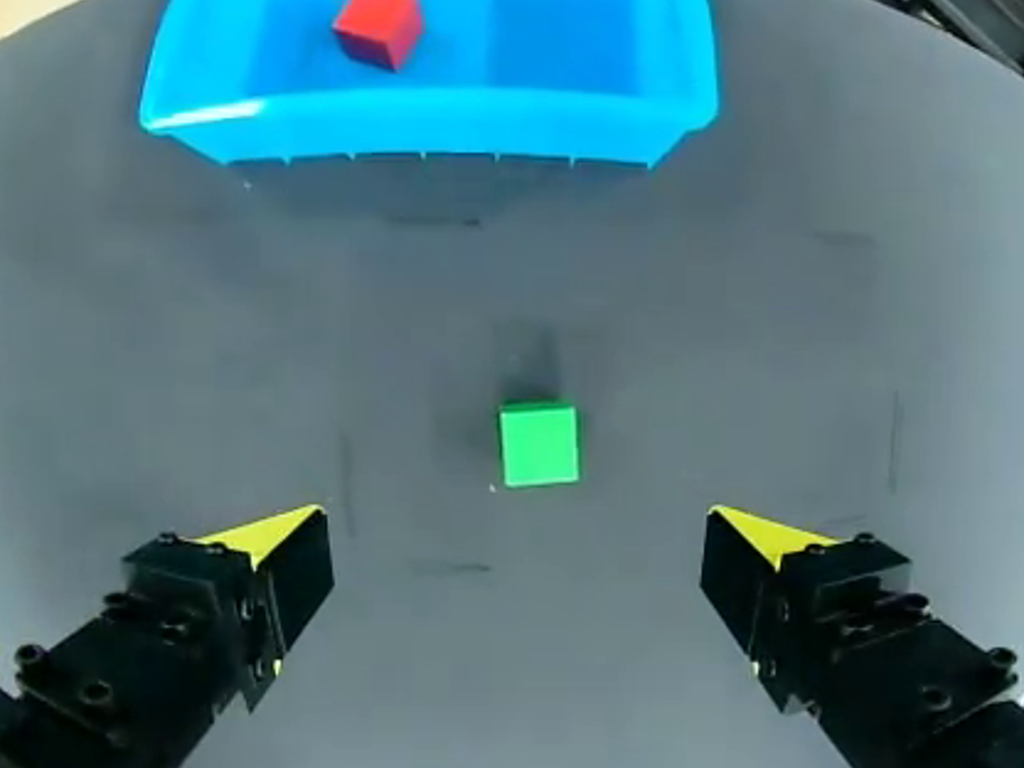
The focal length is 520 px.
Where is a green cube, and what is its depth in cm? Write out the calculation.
Position in the image: (537, 434)
Edge pixels: (539, 402), (539, 483)
Apparent span = 483 − 402 = 81 px
True span ≈ 3.2 cm
Distance = focal length × true span ÷ apparent span = 520 × 3.2 ÷ 81 = 20.5 cm
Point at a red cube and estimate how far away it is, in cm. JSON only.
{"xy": [380, 23], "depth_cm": 19.1}
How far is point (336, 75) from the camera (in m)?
0.22
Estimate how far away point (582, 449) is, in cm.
22.7
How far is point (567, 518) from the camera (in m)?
0.23
